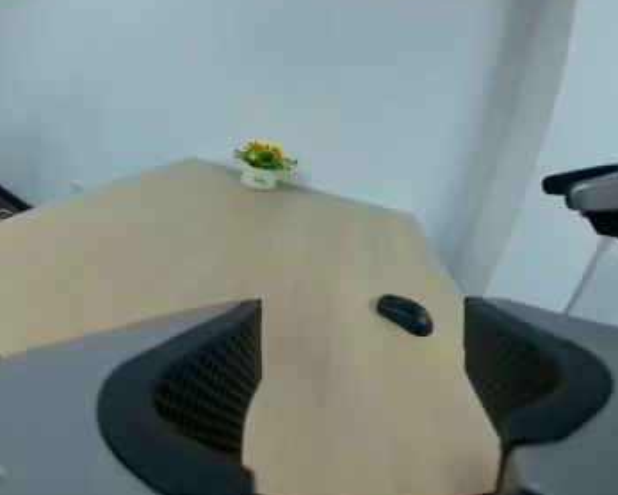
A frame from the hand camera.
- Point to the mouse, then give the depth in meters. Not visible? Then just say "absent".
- (405, 314), 0.484 metres
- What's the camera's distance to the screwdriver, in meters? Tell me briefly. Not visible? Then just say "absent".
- absent
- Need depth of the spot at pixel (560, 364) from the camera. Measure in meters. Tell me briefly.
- 0.042 metres.
